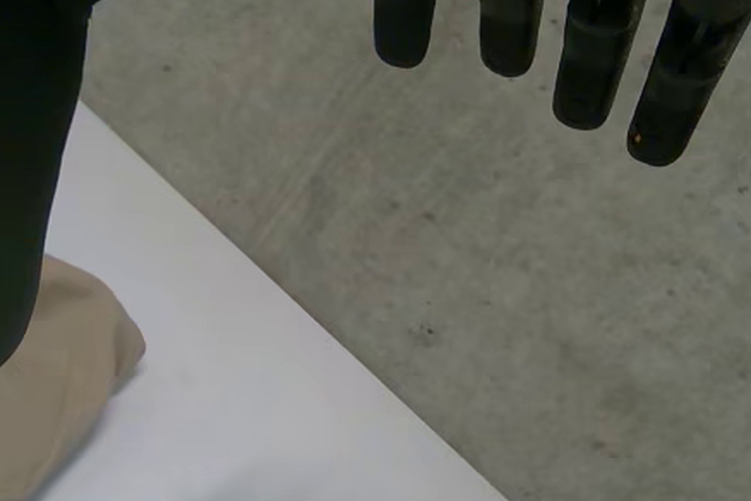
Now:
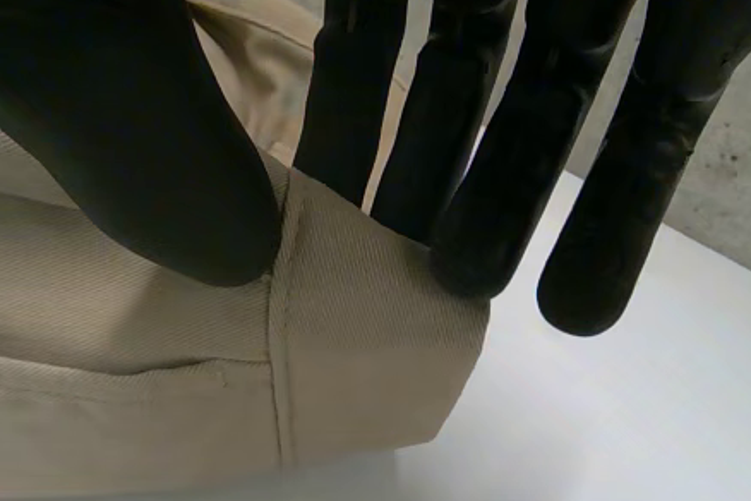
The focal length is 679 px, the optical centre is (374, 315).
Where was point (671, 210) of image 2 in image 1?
[377, 360]
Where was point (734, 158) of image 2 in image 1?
[430, 331]
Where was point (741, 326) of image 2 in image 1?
[384, 488]
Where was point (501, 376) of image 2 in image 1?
out of view
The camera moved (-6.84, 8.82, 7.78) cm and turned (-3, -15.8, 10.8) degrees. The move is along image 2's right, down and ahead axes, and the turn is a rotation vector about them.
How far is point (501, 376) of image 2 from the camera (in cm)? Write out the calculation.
Match in image 1: out of view, so can't triangulate
Depth ≈ 28.6 cm
